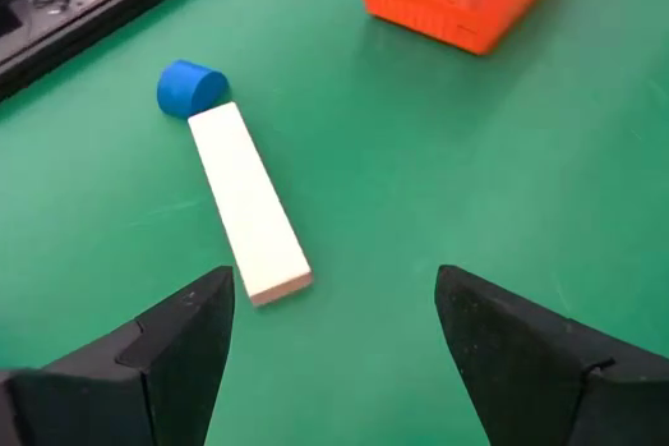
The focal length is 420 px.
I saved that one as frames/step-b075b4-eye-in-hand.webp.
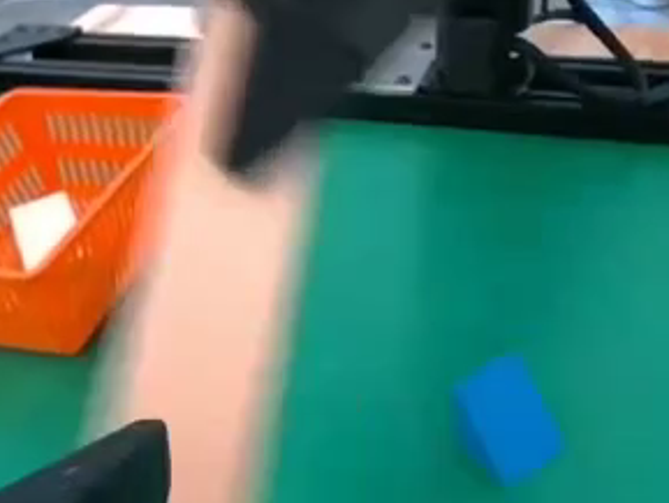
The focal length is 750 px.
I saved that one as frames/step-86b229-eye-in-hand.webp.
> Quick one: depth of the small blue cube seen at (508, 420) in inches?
10
